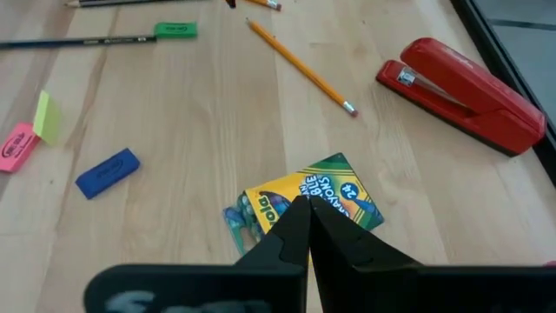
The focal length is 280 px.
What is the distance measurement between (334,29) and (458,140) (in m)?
0.211

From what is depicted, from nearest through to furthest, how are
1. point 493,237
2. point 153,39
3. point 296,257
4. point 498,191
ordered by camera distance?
1. point 296,257
2. point 493,237
3. point 498,191
4. point 153,39

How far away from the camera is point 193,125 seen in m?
0.282

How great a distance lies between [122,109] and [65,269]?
0.493 feet

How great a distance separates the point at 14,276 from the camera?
203 mm

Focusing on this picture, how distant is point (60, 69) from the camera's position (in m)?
0.291

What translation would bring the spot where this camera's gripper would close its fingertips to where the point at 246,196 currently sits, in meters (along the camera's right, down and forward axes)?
(-0.038, 0.013, 0.117)

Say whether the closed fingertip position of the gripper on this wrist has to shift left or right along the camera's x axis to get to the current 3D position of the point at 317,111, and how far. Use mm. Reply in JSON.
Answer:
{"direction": "right", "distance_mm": 31}

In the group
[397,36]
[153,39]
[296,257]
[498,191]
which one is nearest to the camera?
[296,257]

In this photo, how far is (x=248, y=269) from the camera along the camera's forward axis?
3.5 centimetres

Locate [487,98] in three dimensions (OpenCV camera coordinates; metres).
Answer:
(0.215, -0.061, 0.289)

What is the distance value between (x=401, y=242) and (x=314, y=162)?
0.109 metres

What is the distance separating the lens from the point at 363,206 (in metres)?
0.238

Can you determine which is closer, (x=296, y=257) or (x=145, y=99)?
(x=296, y=257)

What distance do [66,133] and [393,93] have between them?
1.154 feet

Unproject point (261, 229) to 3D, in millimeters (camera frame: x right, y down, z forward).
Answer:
(-15, 56, 217)

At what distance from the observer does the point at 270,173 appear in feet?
0.884

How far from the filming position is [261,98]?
0.310 m

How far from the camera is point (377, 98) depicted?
33.4 centimetres

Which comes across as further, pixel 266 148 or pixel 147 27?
pixel 147 27

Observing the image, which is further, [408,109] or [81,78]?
[408,109]

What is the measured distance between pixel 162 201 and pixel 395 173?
227 mm

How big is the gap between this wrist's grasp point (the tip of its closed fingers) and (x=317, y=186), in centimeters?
13.4

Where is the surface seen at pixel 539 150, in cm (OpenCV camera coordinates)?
(30.1, -0.7, 32.4)

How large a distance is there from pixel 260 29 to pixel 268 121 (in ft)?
0.446

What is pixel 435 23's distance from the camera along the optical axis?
0.424 meters

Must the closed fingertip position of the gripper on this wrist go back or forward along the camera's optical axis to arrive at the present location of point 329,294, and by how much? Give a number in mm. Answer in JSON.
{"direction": "back", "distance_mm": 33}
